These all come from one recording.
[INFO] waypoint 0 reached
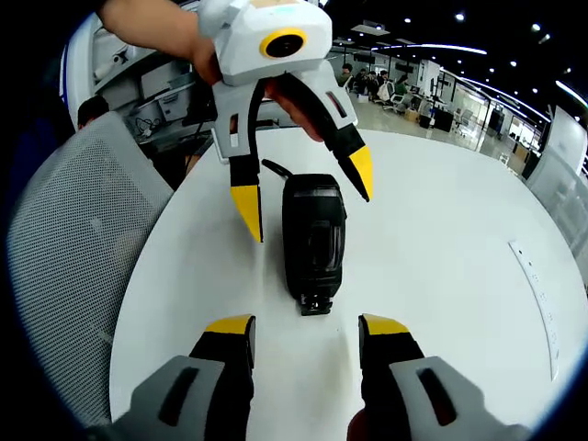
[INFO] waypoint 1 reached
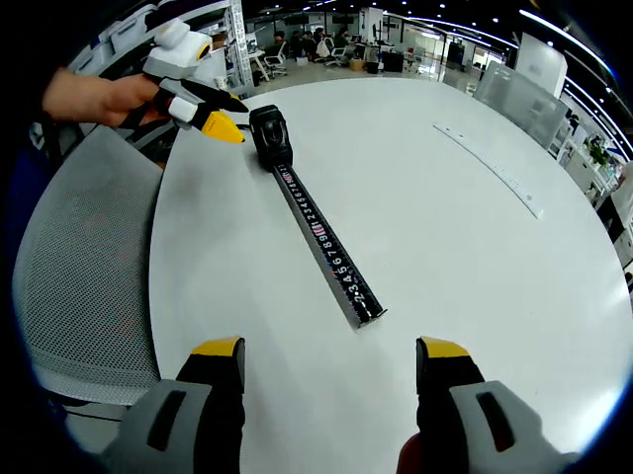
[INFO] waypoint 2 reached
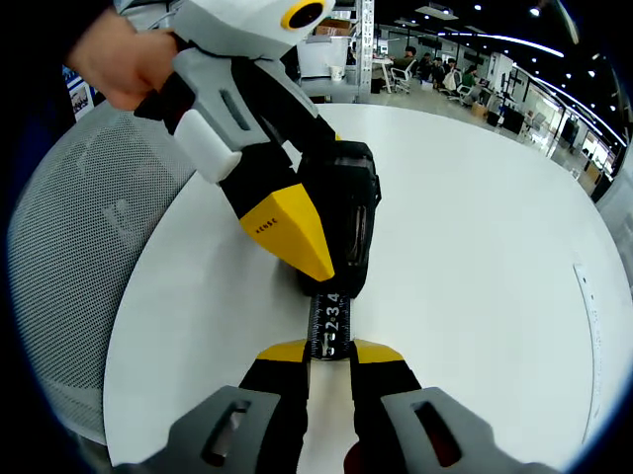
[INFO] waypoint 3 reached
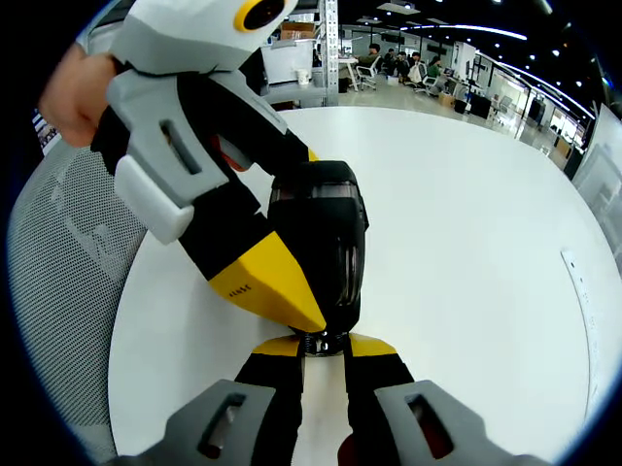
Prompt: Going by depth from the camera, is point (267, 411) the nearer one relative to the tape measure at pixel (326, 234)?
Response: yes

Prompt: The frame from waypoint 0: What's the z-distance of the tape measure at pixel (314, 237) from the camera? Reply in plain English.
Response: From the lens, the tape measure at pixel (314, 237) is about 13.2 cm away.

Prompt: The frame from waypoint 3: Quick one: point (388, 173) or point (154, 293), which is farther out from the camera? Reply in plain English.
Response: For point (154, 293) versus point (388, 173), the deeper object is point (388, 173).

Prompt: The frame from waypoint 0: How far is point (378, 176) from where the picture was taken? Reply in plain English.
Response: Point (378, 176) has a depth from the camera of 30.2 cm.

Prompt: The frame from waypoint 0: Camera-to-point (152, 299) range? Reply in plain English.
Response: The distance from the camera to point (152, 299) is 14.9 cm.

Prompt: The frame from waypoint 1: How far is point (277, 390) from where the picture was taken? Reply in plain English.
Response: From where the picture was taken, point (277, 390) is about 14.2 cm away.

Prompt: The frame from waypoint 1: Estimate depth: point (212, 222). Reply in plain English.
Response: The depth of point (212, 222) is 24.2 cm.

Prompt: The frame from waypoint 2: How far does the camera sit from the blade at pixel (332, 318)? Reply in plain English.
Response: Looking through the camera, the blade at pixel (332, 318) is about 11.7 cm away.

